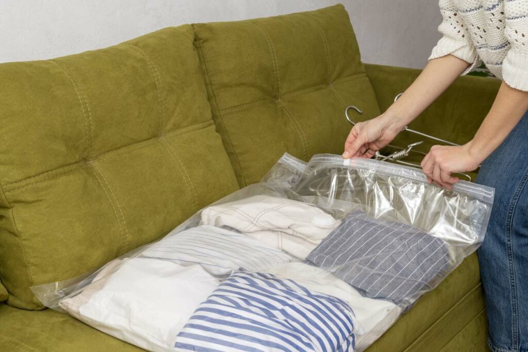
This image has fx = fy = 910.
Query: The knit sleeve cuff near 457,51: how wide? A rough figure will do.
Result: ~0.1 meters.
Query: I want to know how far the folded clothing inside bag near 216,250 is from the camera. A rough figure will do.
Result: ~2.0 meters.
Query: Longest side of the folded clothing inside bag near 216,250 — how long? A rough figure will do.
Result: ~0.3 meters.
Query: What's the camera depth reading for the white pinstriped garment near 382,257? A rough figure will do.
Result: ~2.0 meters.
